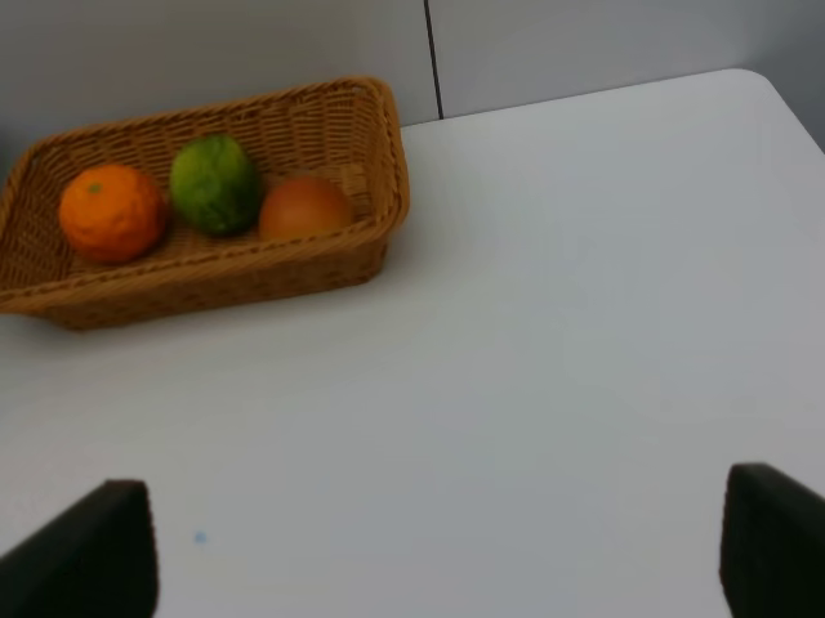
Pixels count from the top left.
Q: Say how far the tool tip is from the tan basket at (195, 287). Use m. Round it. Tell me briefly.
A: Roughly 0.43 m.
